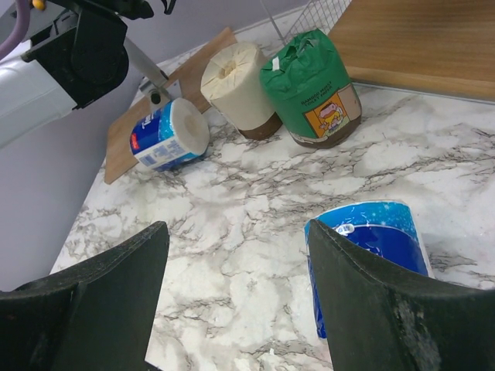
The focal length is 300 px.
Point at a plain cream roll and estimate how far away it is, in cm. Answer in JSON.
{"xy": [230, 85], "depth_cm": 44.2}
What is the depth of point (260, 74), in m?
0.42
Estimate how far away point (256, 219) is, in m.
0.45
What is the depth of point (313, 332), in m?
0.34
